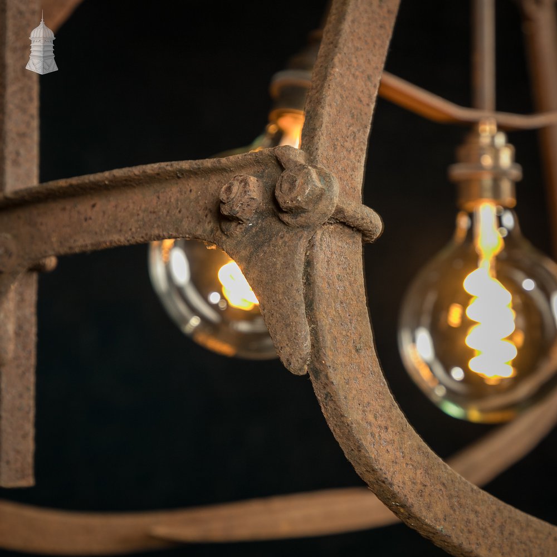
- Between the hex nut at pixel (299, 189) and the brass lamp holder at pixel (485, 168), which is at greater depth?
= brass lamp holder
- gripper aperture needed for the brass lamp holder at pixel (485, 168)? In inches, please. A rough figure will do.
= 2
